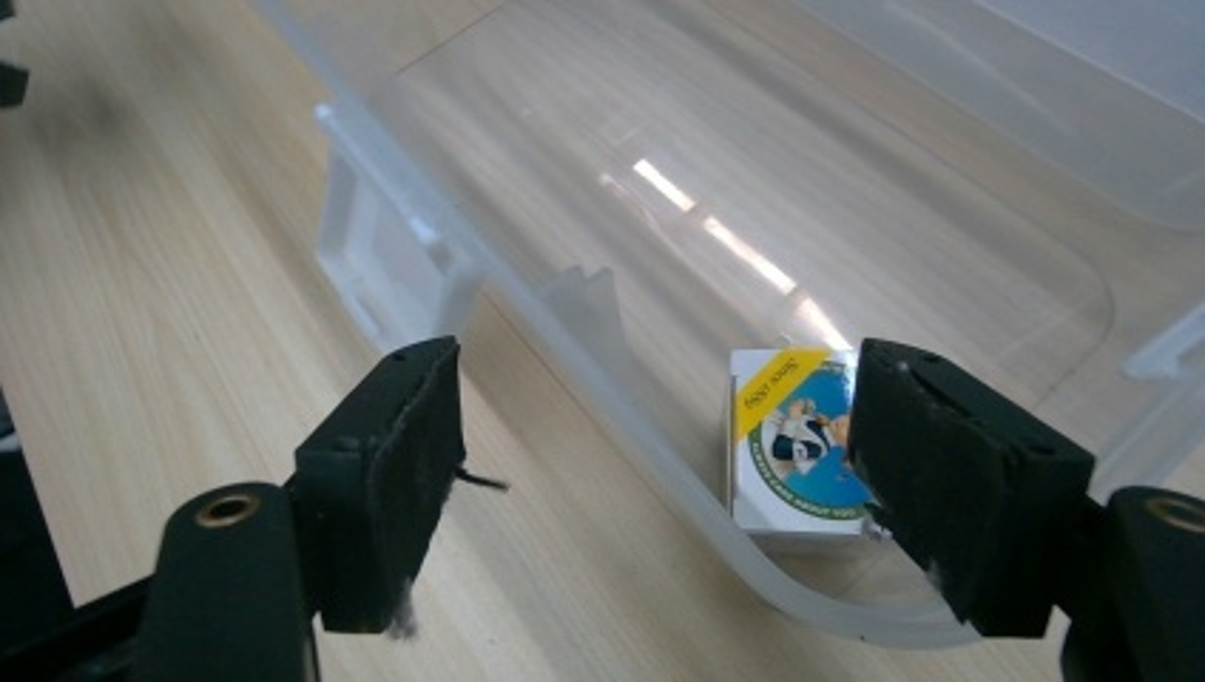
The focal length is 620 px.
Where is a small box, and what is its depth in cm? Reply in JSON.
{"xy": [797, 490], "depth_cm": 14.2}
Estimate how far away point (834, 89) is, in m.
0.274
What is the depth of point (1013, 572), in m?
0.071
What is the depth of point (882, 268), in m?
0.236
